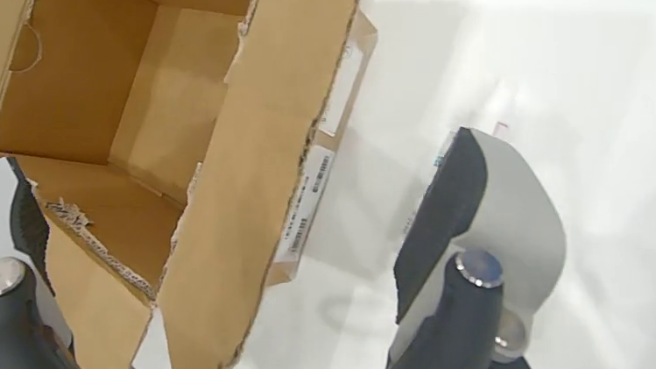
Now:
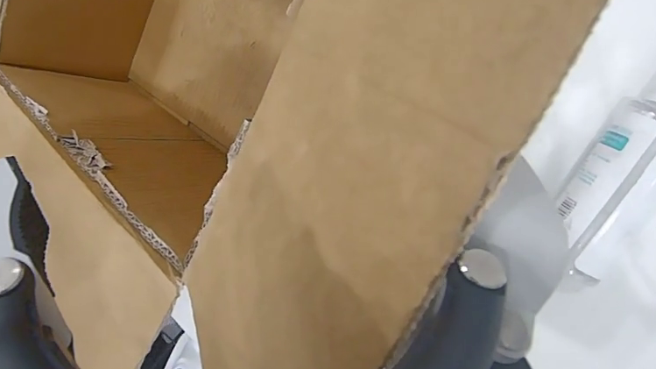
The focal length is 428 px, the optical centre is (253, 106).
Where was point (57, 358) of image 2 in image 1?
on the gripper
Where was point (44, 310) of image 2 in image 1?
on the gripper
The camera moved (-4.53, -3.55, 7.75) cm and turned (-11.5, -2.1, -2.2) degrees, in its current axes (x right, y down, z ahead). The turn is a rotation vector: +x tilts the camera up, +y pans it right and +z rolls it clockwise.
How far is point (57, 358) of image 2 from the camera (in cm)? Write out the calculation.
Same point in image 1: it moves with the camera, so can't triangulate
Estimated depth ≈ 6.9 cm
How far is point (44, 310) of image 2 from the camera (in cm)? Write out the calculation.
Same point in image 1: it moves with the camera, so can't triangulate
Estimated depth ≈ 8.1 cm
